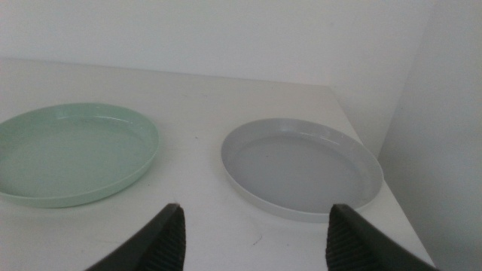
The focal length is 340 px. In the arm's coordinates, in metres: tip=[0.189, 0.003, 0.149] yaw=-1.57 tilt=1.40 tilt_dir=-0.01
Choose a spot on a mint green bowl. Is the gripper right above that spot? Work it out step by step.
Mint green bowl: pixel (79, 147)
Spot straight below the gripper: below the image
Error right in the image ≈ -0.184 m
Error up in the image ≈ 0.245 m
Image right, in the arm's axes = (cos(yaw), sin(yaw)) = (cos(-1.57), sin(-1.57)) = (0.001, -1.000)
Image up, in the arm's axes = (-sin(yaw), cos(yaw)) = (1.000, 0.001)
Move = error right × image right + error up × image up = -0.184 × (0.001, -1.000) + 0.245 × (1.000, 0.001) = (0.245, 0.184) m
Target = tip + move = (0.189, 0.003) + (0.245, 0.184) = (0.434, 0.187) m
Distance to move = √(0.245² + 0.184²) = 0.306 m
Lined up (within 0.02 m)? 0.306 ≥ 0.02, so no
